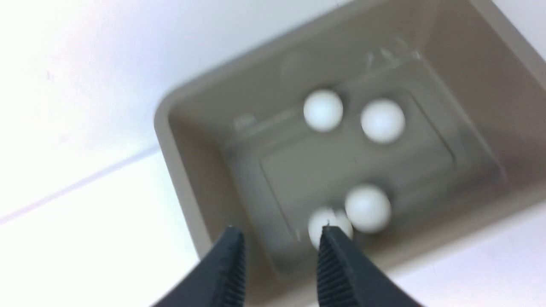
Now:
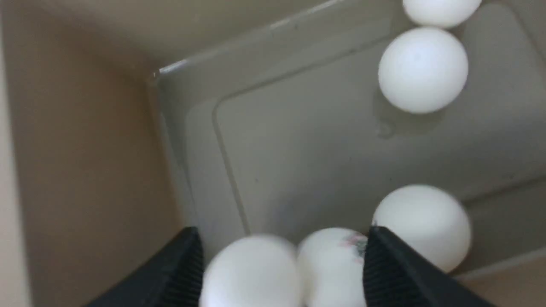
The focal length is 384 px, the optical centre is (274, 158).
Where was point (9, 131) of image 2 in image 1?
[192, 185]
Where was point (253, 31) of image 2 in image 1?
[282, 120]
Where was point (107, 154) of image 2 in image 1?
[220, 192]
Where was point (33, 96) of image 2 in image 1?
[194, 168]
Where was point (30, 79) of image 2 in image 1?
[191, 161]
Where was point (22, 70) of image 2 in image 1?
[188, 157]
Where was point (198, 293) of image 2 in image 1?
on the gripper
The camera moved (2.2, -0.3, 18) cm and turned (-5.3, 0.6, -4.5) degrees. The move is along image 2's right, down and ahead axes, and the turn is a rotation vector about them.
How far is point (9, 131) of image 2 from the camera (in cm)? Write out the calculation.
In image 1: (192, 185)
Lens distortion: small
With the camera's turn undone = (192, 185) rotated by (5.3, -0.6, 4.5) degrees = (187, 143)
Parallax in x = 187 − 9 = 178 px
Pixels from centre = 187 − 274 = -87 px
Depth = (focal length × move right − pixels from centre × move ahead) / parallax = (384 × 2.2 − (-87) × 18) / 178 = (844.8 − (-1566)) / 178 = 2410.8 / 178 = 13.5 cm
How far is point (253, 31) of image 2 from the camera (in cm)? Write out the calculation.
In image 1: (282, 120)
Lens distortion: small
With the camera's turn undone = (282, 120) rotated by (5.3, -0.6, 4.5) degrees = (282, 84)
Parallax in y = 84 − 31 = 53 px
Pixels from centre = 84 − 158 = -74 px
Depth = (focal length × move down − pixels from centre × move ahead) / parallax = (384 × (-0.3) − (-74) × 18) / 53 = (-115.2 − (-1332)) / 53 = 1216.8 / 53 = 23.0 cm
